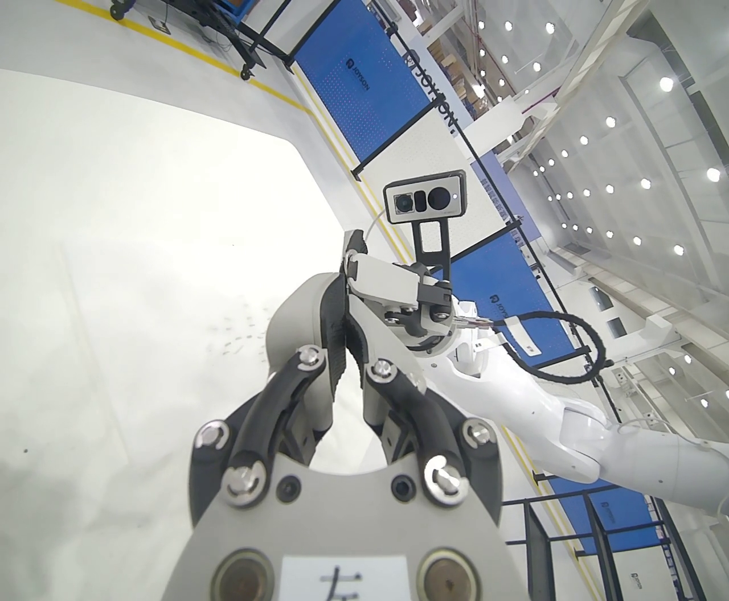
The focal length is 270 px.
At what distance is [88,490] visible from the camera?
168 mm

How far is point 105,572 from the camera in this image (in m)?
0.155

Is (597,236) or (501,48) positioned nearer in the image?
(501,48)

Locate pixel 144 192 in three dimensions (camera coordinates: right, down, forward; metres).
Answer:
(-0.231, -0.119, 0.289)

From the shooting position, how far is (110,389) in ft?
0.661

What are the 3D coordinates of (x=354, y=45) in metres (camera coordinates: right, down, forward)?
(0.007, -2.540, 2.583)

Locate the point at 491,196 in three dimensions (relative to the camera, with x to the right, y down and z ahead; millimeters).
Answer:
(1301, -982, 2527)

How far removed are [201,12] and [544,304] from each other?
3.668 m

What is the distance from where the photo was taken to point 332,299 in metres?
0.118

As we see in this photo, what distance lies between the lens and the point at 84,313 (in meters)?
0.206

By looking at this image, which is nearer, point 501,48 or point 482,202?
point 482,202

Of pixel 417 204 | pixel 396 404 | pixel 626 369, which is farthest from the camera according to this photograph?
pixel 626 369

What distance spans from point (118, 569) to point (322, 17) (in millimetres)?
3924

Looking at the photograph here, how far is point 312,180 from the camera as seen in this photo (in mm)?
630

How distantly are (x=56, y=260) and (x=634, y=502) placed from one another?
487.4cm

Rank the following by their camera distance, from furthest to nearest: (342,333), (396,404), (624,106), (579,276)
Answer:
1. (579,276)
2. (624,106)
3. (342,333)
4. (396,404)

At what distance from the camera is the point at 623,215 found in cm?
456.4

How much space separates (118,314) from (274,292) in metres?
0.184

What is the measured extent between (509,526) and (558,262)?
5.259 m

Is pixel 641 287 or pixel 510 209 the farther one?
pixel 641 287

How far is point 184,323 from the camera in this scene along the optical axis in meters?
0.268

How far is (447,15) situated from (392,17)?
2.687 m

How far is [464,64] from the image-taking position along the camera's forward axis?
4.642 meters
